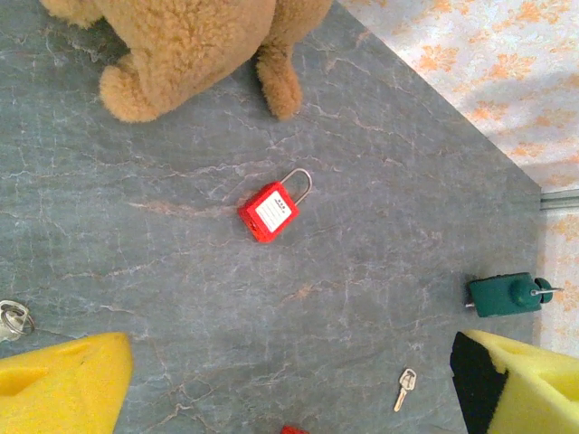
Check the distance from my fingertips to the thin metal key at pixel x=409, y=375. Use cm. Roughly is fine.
42 centimeters

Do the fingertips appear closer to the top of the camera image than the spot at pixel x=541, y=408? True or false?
true

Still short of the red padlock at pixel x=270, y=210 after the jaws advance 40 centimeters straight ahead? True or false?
false

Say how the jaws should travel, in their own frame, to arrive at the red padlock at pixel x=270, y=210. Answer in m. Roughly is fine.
left: 0.02 meters, down: 0.06 meters, forward: 0.23 meters

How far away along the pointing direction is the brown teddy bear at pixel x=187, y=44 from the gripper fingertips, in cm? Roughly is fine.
15 centimeters

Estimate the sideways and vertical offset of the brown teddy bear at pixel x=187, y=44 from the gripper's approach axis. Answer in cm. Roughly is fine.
left: 6 centimeters, up: 7 centimeters

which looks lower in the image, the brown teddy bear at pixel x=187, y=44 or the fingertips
the fingertips

